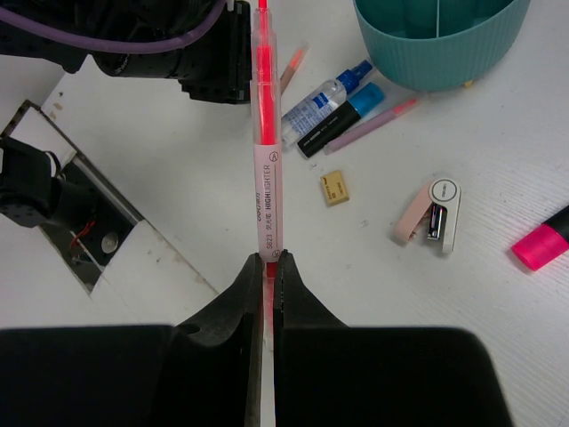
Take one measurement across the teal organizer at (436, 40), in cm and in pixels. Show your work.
Physical size ≈ 12.7 cm
Edges: (365, 45), (511, 45)
Size in pixels = 511 - 365 = 146 px
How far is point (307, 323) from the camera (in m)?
0.077
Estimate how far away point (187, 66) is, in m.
0.312
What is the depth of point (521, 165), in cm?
31.5
